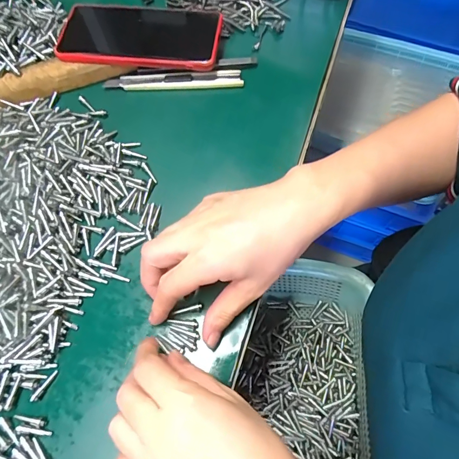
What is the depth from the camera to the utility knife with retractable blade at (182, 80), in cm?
39.4
